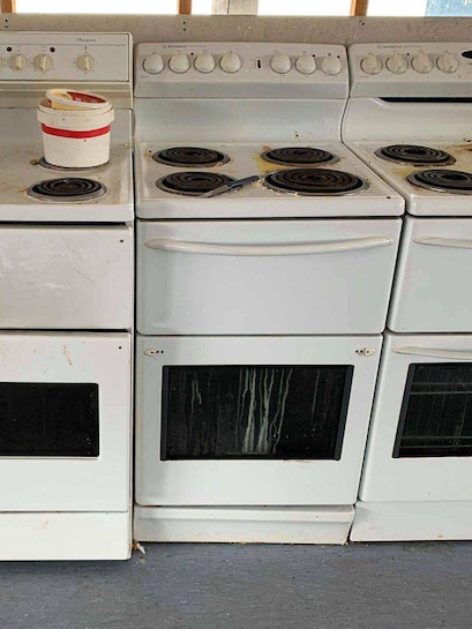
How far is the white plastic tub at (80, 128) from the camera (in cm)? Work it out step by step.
Opposite edges: (75, 90), (75, 169)
Physical size: about 17.8 cm
Size in pixels = 169 - 90 = 79 px
Focal length: about 680 px
Depth = focal length * physical size / size in pixels = 680 * 17.8 / 79 = 153.2 cm
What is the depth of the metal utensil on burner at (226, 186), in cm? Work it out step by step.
Opposite edges: (199, 197), (261, 177)
Physical size: about 13.6 cm
Size in pixels = sqrt((261 - 199)^2 + (197 - 177)^2) = 65 px
Depth = focal length * physical size / size in pixels = 680 * 13.6 / 65 = 142.3 cm
